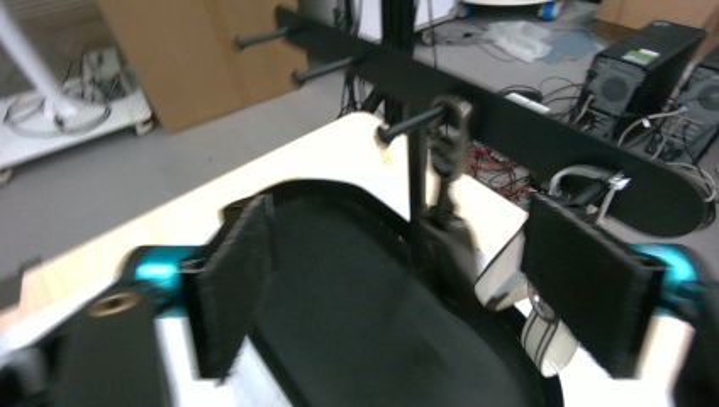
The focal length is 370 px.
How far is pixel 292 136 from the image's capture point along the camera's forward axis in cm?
159.9

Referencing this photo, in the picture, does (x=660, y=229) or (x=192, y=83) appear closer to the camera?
(x=660, y=229)

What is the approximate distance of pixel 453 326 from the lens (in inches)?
10.60

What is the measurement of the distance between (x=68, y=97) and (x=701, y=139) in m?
2.48

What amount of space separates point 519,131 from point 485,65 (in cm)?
200.9

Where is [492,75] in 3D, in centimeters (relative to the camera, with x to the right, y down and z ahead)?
(67.2, -64.6, 184.0)

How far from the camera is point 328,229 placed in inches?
13.83

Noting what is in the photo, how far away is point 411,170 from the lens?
0.23m

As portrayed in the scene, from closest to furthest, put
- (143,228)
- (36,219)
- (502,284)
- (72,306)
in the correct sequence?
1. (502,284)
2. (72,306)
3. (143,228)
4. (36,219)

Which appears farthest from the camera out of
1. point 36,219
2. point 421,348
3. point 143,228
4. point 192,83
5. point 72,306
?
point 192,83

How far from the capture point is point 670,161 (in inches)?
50.13

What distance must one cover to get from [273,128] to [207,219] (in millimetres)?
1312

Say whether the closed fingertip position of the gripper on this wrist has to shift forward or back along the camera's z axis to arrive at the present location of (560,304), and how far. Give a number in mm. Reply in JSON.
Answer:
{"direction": "back", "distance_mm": 26}

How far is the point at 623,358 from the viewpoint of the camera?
0.07 meters

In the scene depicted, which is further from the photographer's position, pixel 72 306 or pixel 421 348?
pixel 72 306

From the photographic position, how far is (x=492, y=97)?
140 mm

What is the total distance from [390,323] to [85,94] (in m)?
2.09

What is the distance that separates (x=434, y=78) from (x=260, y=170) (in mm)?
336

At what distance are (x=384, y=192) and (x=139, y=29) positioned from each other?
4.671 feet

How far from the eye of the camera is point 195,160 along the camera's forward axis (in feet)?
4.96

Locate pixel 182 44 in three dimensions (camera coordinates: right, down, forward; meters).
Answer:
(-0.708, -0.640, 1.469)

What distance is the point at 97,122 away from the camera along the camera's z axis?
160.0 centimetres

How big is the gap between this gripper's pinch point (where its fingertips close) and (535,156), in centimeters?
6.6

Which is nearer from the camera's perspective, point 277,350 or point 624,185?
point 624,185

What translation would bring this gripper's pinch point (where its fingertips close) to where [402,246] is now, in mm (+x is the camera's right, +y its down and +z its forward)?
(30, 30, 214)

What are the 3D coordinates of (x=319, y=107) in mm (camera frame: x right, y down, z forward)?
(-185, -457, 1746)

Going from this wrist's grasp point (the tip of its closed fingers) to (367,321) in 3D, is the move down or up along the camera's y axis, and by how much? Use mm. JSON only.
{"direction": "down", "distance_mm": 81}
